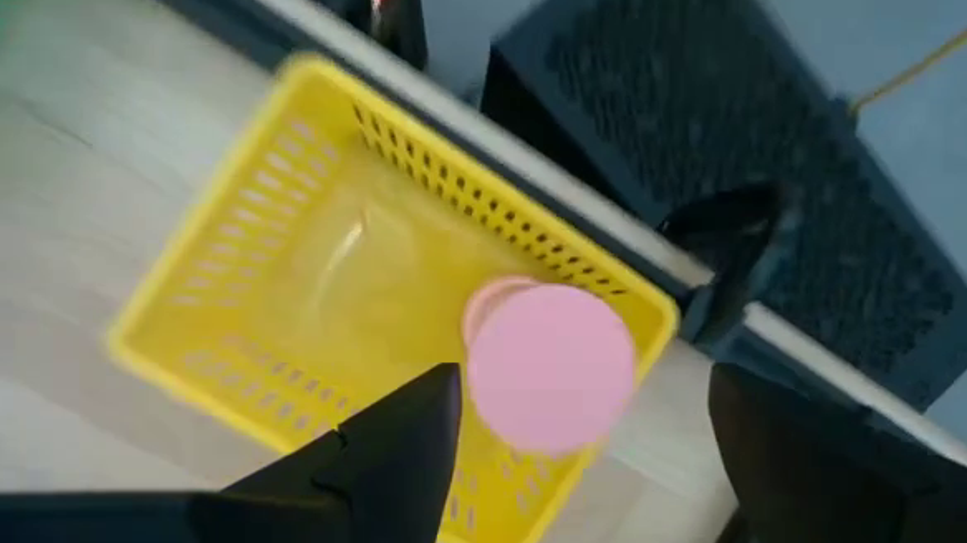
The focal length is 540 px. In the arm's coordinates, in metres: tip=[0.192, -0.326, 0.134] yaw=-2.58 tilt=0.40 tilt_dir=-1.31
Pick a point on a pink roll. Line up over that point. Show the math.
Pink roll: pixel (550, 365)
Spot straight below the gripper: (561, 370)
Error right in the picture ≈ -0.003 m
Error up in the picture ≈ 0.002 m
Picture right, in the arm's axes = (cos(yaw), sin(yaw)) = (cos(-2.58), sin(-2.58)) = (-0.846, -0.533)
Picture up, in the arm's axes = (-sin(yaw), cos(yaw)) = (0.533, -0.846)
Move = error right × picture right + error up × picture up = -0.003 × (-0.846, -0.533) + 0.002 × (0.533, -0.846) = (0.004, 0.000) m
Target = tip + move = (0.192, -0.326) + (0.004, 0.000) = (0.196, -0.326) m
Distance to move = √(0.004² + 0.000²) = 0.004 m
Lined up before the move (within 0.02 m)? 0.004 < 0.02, so yes
